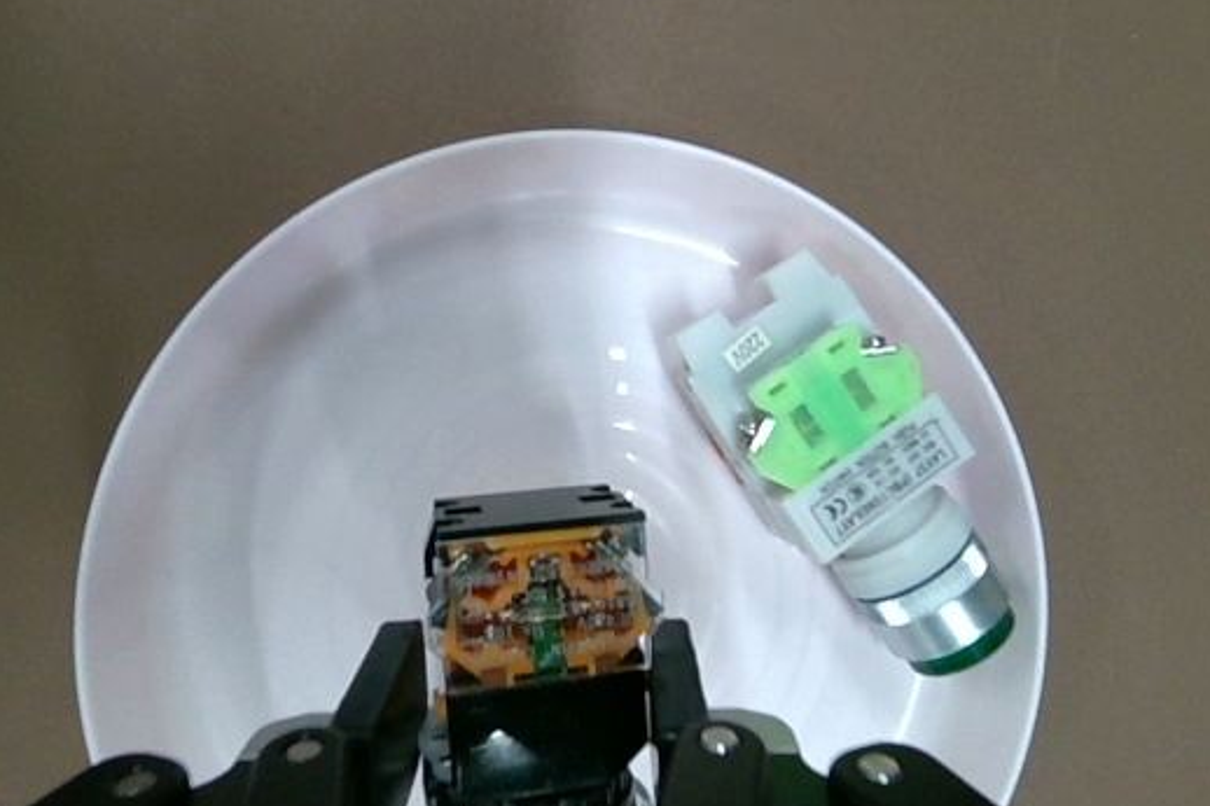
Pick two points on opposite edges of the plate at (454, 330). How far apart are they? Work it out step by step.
Physical span ≈ 17.4 cm
Opposite edges: (113, 447), (1026, 473)
Span in the image = √((1026 − 113)² + (473 − 447)²) = 913 px
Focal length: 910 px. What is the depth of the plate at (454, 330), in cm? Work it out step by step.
Depth = focal length × physical span / span in the image = 910 × 17.4 / 913 = 17.3 cm
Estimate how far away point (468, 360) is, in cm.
18.4
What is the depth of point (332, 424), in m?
0.18
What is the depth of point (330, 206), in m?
0.17
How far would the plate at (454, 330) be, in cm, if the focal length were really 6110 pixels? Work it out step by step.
Depth = focal length × physical span / span in the image = 6110 × 17.4 / 913 = 116.4 cm
